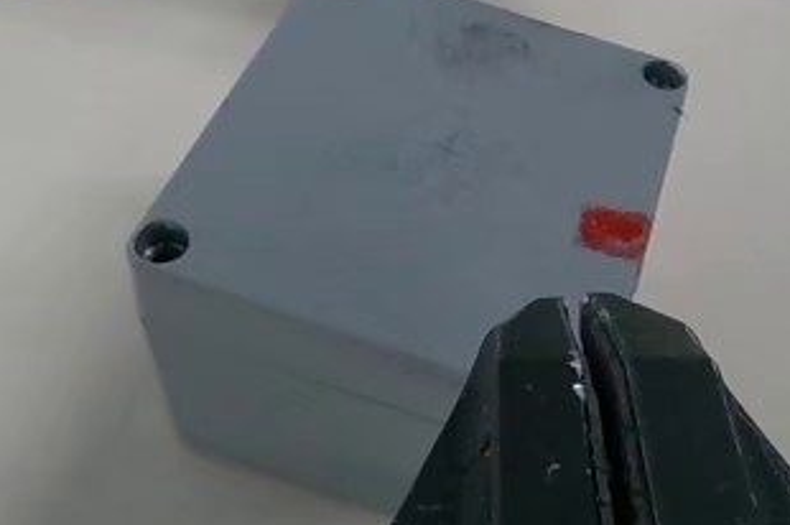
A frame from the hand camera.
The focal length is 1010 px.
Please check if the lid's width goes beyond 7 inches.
no
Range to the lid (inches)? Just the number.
6.3
